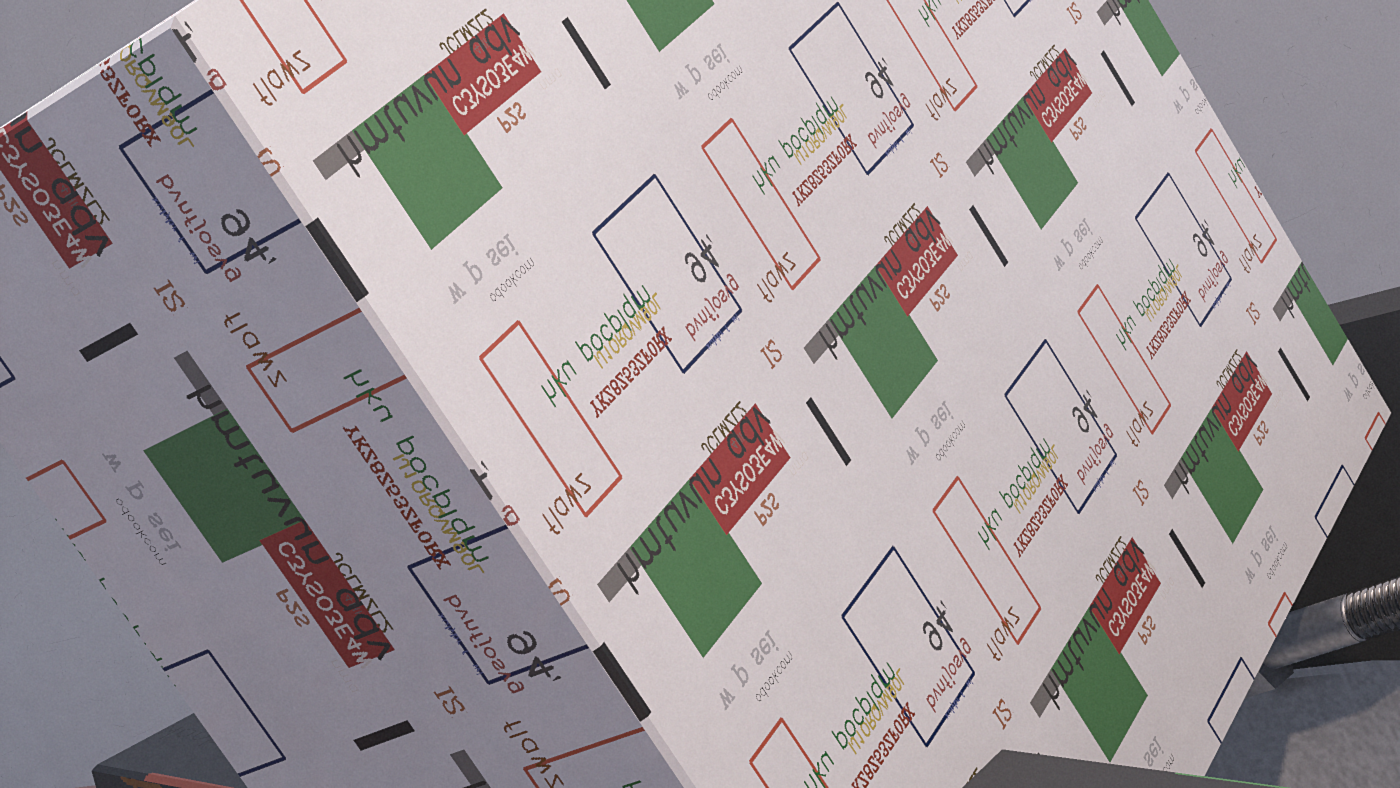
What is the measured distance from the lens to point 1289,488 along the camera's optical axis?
442 mm

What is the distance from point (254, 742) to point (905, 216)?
11.3 centimetres

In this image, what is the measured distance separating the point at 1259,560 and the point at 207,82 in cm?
19.7

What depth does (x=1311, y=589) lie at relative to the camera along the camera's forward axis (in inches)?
20.27

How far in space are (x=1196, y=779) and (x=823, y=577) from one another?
51 millimetres

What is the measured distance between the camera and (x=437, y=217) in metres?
0.32

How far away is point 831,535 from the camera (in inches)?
13.80

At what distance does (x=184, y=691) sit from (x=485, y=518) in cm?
5.9

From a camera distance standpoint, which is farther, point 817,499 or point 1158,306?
point 1158,306

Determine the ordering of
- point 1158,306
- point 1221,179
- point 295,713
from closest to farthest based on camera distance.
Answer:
point 295,713
point 1158,306
point 1221,179

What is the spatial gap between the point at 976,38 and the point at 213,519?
14.6 centimetres

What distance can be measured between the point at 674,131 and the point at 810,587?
5.9cm

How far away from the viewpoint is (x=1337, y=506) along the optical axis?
0.45m

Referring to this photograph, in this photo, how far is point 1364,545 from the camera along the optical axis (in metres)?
0.51

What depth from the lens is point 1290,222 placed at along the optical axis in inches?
30.87

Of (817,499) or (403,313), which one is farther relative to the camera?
(817,499)

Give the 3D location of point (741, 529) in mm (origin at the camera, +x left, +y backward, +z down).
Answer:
(-5, -338, 16)

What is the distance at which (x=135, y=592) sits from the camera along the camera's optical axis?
0.34m

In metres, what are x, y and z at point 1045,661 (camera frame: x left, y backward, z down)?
(-0.046, -0.376, 0.036)

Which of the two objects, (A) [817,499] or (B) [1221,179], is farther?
(B) [1221,179]

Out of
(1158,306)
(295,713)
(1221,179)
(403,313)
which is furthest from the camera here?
(1221,179)

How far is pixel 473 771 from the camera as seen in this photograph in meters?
0.33

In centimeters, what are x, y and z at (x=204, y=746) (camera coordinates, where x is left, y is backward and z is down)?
(7.4, -42.2, 5.3)
